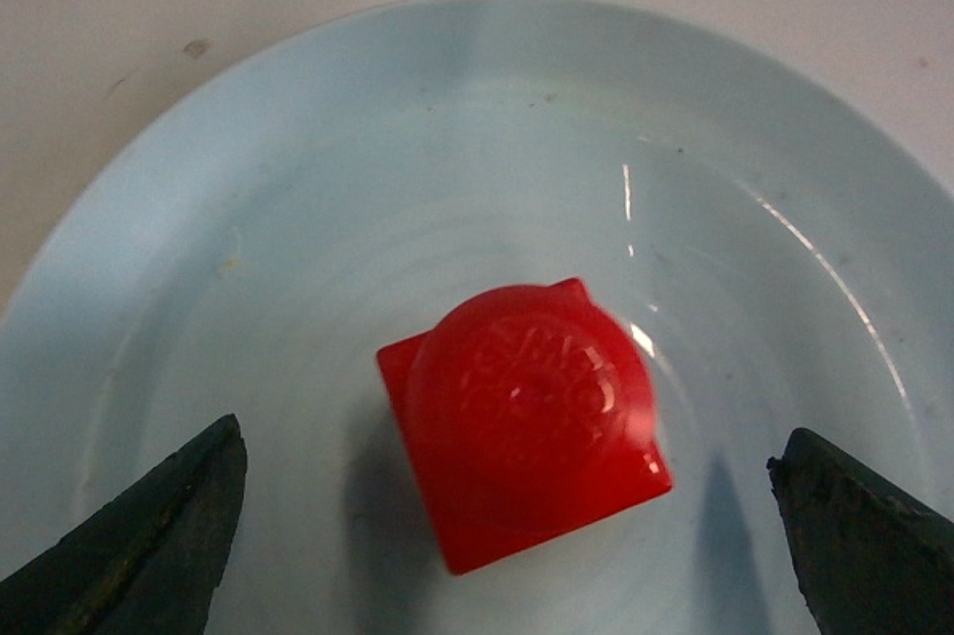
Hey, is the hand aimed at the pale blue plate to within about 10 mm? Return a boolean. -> False
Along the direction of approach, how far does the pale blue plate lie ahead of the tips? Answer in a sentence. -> Looking down the gripper's axis, the fingertips are behind the pale blue plate by 60 mm.
